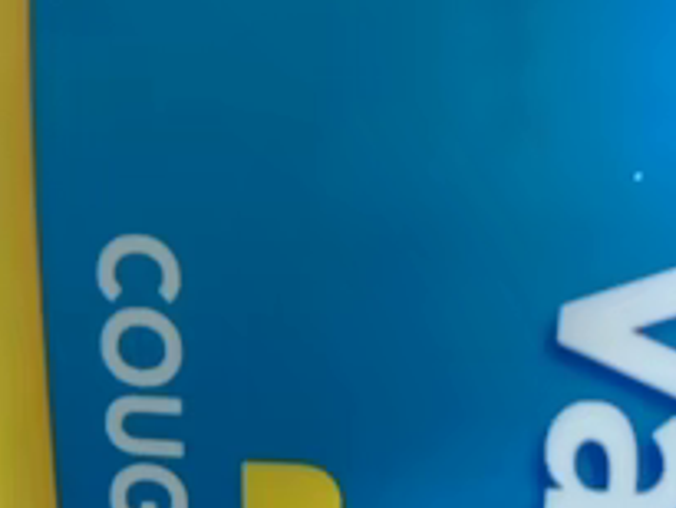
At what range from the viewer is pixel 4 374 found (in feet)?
0.206

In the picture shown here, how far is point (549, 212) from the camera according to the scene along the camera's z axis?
55mm

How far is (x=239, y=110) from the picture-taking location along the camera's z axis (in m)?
0.056

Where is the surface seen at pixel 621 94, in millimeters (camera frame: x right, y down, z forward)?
(14, -8, 53)

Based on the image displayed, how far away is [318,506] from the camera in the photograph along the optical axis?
0.201ft

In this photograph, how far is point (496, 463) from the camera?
0.193ft

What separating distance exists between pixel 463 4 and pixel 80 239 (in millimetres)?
24

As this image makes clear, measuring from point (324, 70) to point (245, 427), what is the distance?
0.020 metres

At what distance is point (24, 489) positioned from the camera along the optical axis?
6.5 cm

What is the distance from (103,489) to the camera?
2.50 inches

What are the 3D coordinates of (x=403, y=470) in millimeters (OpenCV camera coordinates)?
(4, 12, 60)

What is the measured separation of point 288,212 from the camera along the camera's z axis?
57 millimetres

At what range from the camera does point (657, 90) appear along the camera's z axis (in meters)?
0.053

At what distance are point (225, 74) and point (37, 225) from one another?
0.013 meters

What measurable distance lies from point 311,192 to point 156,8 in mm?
12

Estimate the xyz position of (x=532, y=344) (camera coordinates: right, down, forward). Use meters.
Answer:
(0.011, 0.005, 0.057)

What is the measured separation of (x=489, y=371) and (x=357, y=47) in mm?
18
